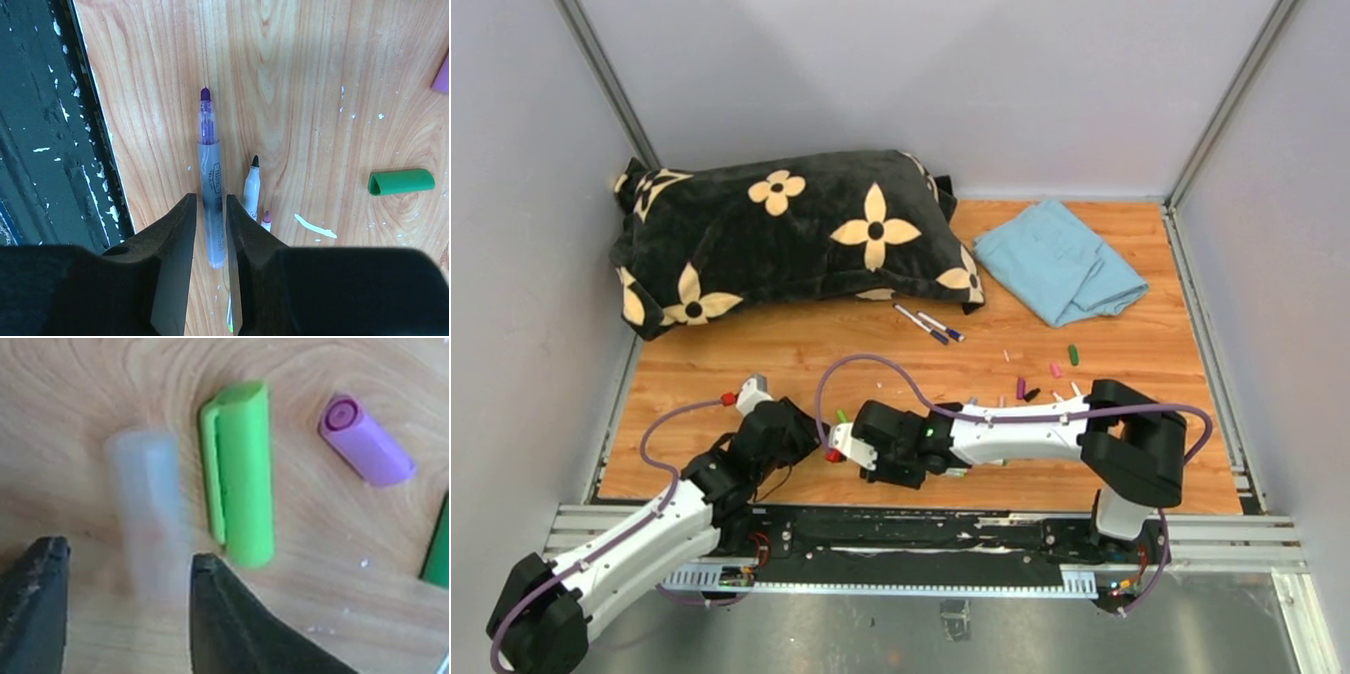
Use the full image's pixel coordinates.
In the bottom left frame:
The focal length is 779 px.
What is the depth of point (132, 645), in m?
0.172
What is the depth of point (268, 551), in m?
0.181
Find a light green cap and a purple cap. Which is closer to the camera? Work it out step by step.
Light green cap: at (235, 470), depth ≈ 17.2 cm
Purple cap: at (366, 440), depth ≈ 19.5 cm
Compare the depths: 17.2 < 19.5
Closer to the camera: light green cap
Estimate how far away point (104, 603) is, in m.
0.165
